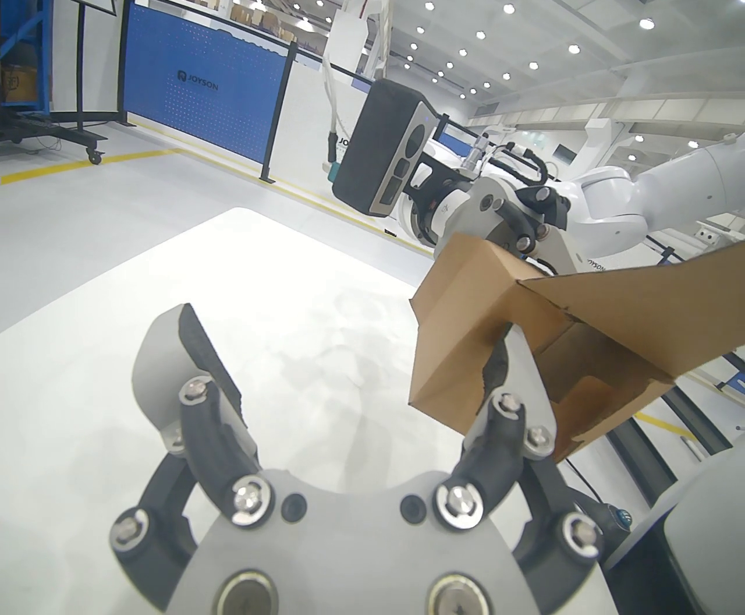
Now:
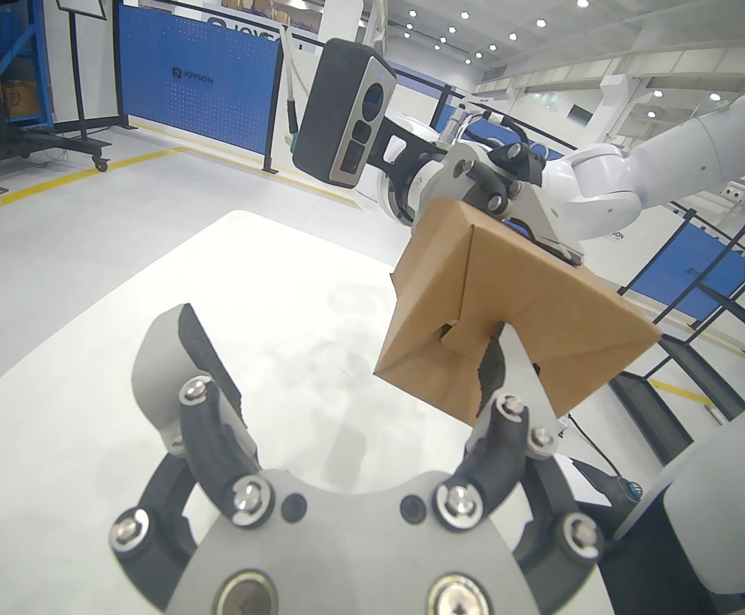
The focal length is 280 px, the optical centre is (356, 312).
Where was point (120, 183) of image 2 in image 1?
[113, 177]
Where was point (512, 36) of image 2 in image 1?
[505, 75]
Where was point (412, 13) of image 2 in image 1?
[413, 45]
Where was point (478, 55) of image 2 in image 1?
[473, 91]
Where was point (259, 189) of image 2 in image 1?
[255, 196]
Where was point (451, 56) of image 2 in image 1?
[447, 89]
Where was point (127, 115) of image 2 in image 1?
[127, 112]
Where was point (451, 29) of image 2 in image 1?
[449, 64]
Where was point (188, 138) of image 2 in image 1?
[186, 141]
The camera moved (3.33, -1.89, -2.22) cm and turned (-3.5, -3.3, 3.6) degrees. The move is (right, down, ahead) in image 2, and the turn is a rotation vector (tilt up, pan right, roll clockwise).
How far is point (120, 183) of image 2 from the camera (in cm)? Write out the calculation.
In image 1: (113, 177)
Lens distortion: too large to triangulate
Depth ~ 176.8 cm
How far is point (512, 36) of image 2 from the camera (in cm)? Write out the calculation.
In image 1: (505, 75)
Lens distortion: too large to triangulate
Depth ~ 418.6 cm
